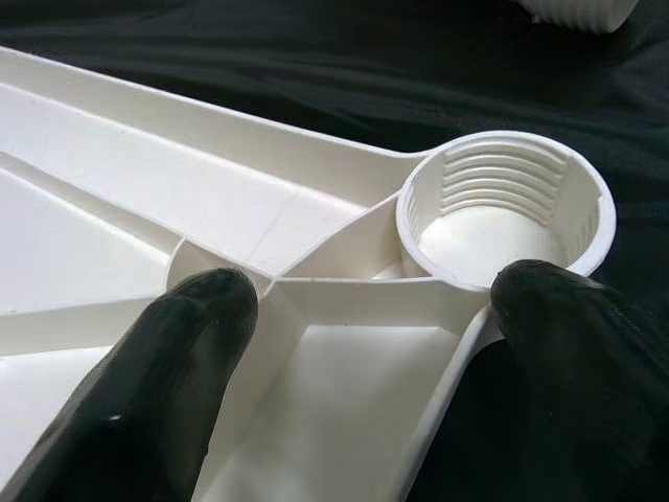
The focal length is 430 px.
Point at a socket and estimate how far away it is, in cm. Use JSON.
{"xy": [502, 225], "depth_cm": 13.8}
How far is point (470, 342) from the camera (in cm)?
10.4
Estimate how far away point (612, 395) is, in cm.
6.3
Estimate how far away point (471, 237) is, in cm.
13.7
